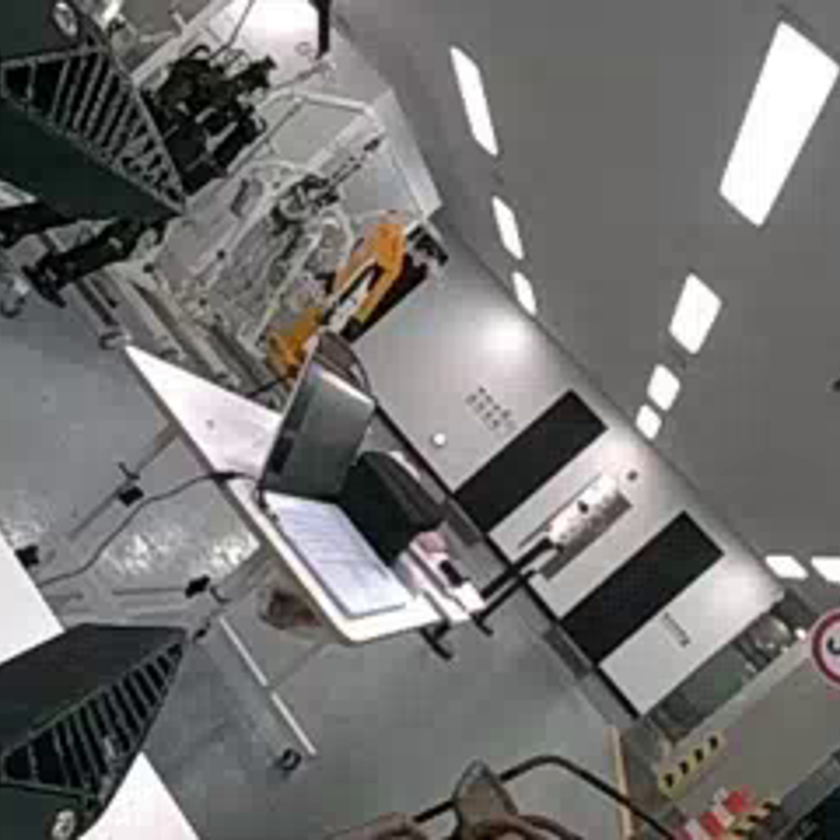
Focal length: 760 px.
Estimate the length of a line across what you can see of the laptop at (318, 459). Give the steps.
Real size ≈ 38.1 cm
Endpoints: (301, 368), (349, 612)
Size in the image = √((349 - 301)² + (612 - 368)²) = 249 px
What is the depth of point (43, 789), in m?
0.12
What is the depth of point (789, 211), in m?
3.42
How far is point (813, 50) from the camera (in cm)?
245.4
